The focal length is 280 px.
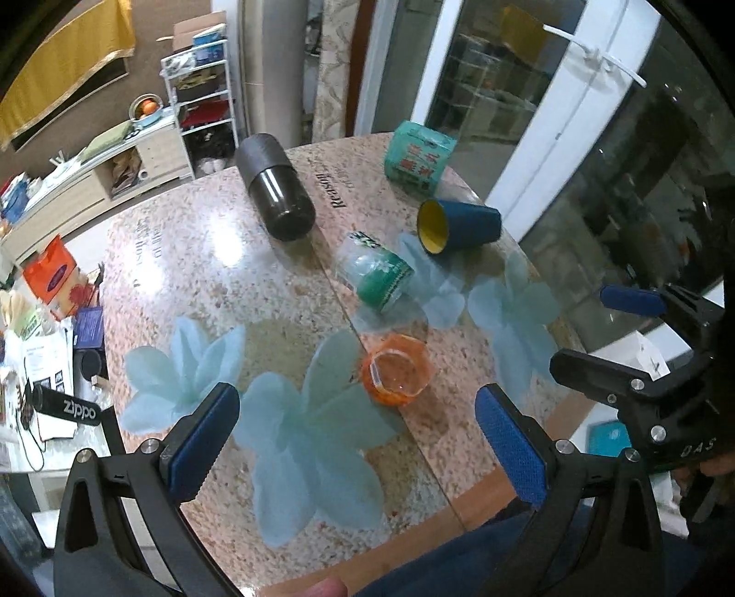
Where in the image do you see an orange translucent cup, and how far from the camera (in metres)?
(397, 374), 0.305 metres

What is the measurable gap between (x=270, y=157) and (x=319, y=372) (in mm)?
285

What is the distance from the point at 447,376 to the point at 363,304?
5.18 inches

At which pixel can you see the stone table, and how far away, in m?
(184, 257), 0.331 m

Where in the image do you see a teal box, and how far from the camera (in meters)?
(419,156), 0.371 meters

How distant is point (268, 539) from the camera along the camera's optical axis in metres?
0.204

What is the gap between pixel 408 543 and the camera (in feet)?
0.722

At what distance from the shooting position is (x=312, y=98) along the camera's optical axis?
1391 millimetres

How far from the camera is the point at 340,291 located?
340mm

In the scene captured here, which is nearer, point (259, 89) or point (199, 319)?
point (199, 319)

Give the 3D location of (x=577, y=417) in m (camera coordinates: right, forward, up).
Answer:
(0.319, 0.302, -0.166)

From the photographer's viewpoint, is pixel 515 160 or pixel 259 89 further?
pixel 259 89

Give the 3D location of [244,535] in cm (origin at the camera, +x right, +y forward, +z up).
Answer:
(-12.3, 20.2, -24.0)

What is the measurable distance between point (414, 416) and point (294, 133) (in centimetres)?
170.3

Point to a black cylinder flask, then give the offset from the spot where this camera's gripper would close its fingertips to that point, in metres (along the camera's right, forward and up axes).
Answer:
(275, 192), offset (-0.105, 0.184, 0.173)

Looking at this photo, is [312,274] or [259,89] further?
[259,89]

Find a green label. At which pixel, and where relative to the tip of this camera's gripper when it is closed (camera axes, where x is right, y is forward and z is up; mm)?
(379,275), offset (18, 155, 65)

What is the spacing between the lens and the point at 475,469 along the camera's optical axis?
0.264m

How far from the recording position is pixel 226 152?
136.7 centimetres

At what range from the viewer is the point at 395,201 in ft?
1.384

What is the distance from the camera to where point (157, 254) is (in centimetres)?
32.6

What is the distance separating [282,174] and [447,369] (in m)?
0.316
